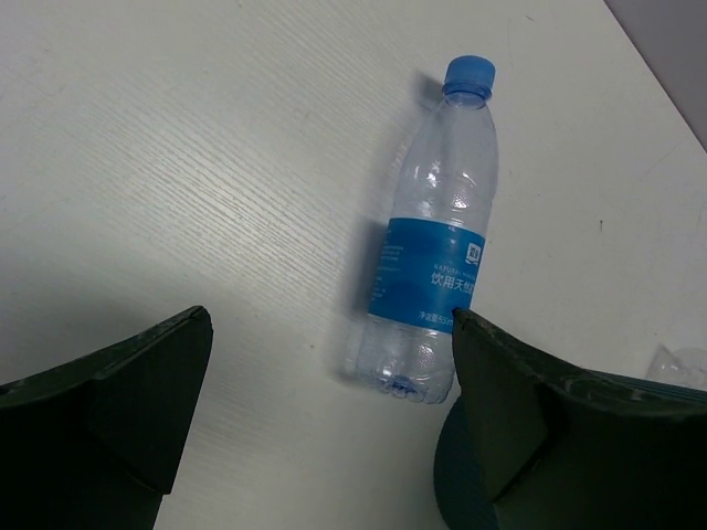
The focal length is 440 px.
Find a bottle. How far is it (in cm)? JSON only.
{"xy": [433, 247], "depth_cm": 25.6}
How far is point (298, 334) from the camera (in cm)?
28.2
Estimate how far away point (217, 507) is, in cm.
26.5
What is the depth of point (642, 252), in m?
0.44
